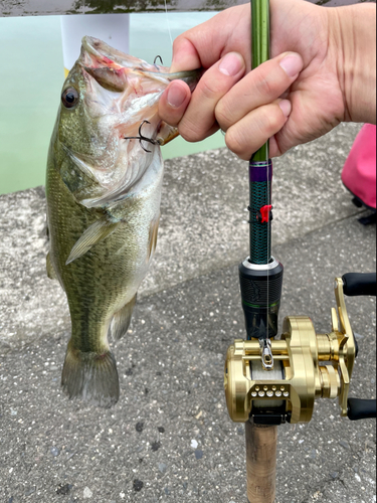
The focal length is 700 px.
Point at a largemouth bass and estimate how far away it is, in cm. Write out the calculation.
Location: (104, 203)
Endpoints: (88, 399), (116, 52)
Apparent size = √((116 - 88)² + (399 - 52)²) = 348 px
Actual size ≈ 24.0 cm
Distance from the camera = focal length × actual size / apparent size = 700 × 24.0 / 348 = 48.3 cm
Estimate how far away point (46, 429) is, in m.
0.628
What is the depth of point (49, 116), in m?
0.550
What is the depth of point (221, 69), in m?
0.450
